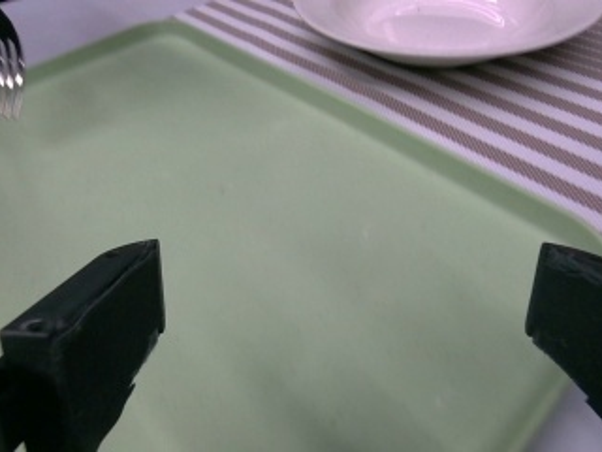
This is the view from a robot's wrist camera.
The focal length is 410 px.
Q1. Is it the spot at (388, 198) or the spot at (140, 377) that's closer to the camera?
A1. the spot at (140, 377)

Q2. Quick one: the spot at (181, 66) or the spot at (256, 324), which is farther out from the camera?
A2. the spot at (181, 66)

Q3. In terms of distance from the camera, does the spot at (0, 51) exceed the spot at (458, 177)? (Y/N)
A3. Y

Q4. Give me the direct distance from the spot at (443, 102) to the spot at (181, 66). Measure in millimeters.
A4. about 194 mm

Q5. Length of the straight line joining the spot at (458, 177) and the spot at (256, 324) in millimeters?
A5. about 120 mm

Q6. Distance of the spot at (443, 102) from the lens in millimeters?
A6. about 255 mm

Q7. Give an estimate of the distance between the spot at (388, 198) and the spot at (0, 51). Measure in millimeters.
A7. about 261 mm

